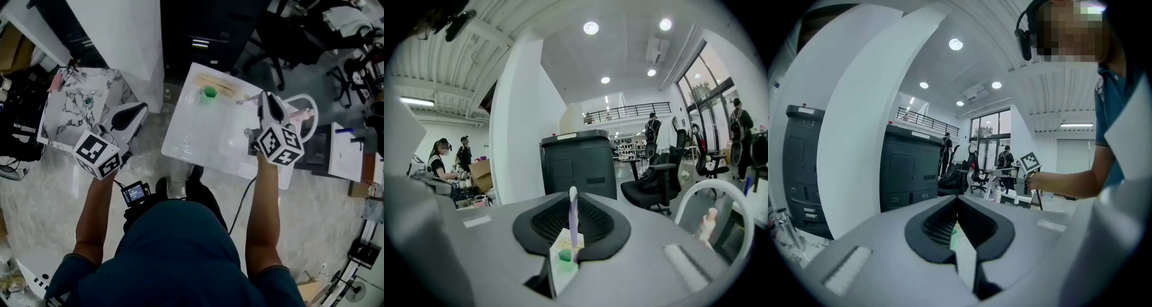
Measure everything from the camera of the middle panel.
Operator: Distance between point (x=512, y=176) and point (x=566, y=113) please
Report lengths in meters.
Robot: 1.91
Operator: Distance between point (x=657, y=158) and point (x=610, y=178) please
Report lengths in meters.
Robot: 0.70
Operator: Distance between point (x=647, y=81) and point (x=554, y=116) please
Report lengths in meters.
Robot: 6.14
Operator: From where this photo was taken, how far away is point (x=647, y=81)? Report lengths in meters.
Robot: 3.90
Operator: Point (x=657, y=158) is how far from the camera? Report lengths in meters.
Robot: 0.79
